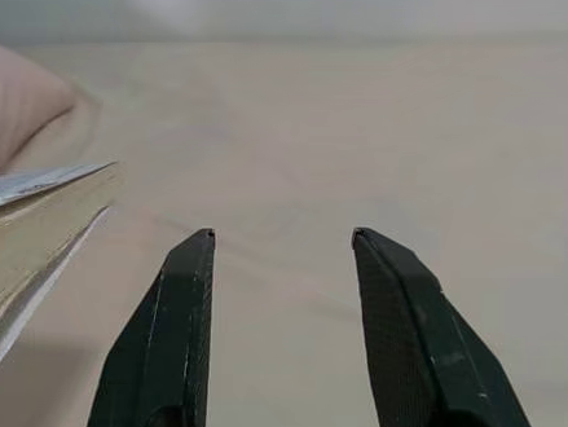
How far is pixel (413, 271) from me, looking through this camera? I need it in cm.
9.1 cm
Depth-wise, pixel (258, 225) or pixel (180, 311): which comes first?
pixel (180, 311)
Is pixel (117, 52) or pixel (8, 124) the nearer one?
pixel (8, 124)
From where the camera stands, is pixel (166, 396) or pixel (79, 118) closer?
pixel (166, 396)
How far apart are pixel (166, 396) and pixel (258, 225) in real space, point to point? I need it in cm.
45.1 cm
